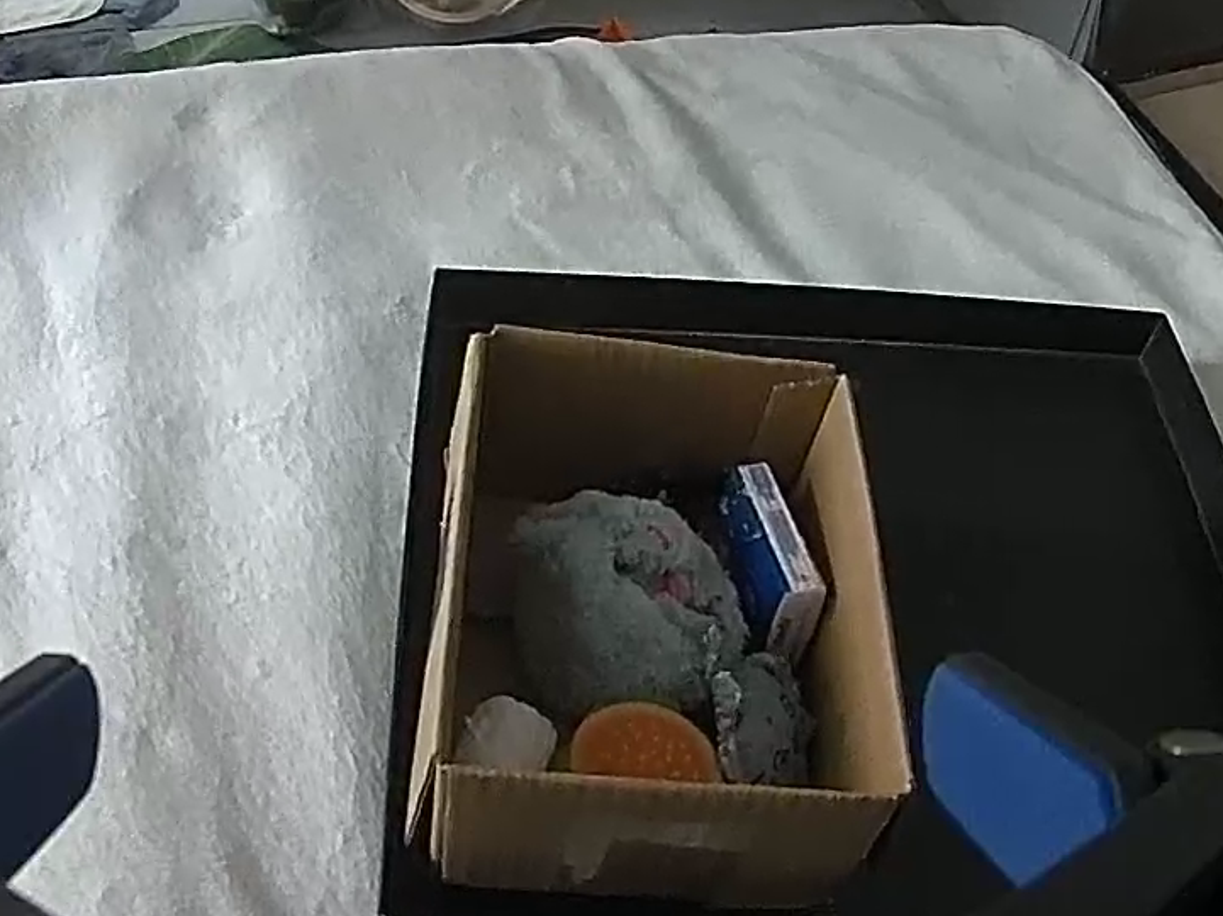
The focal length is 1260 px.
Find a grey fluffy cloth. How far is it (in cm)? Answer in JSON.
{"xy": [618, 599], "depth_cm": 42.4}
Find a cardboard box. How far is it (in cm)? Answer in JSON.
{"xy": [552, 416], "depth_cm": 48.7}
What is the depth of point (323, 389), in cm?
57.9
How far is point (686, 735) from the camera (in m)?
0.408
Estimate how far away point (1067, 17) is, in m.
1.505
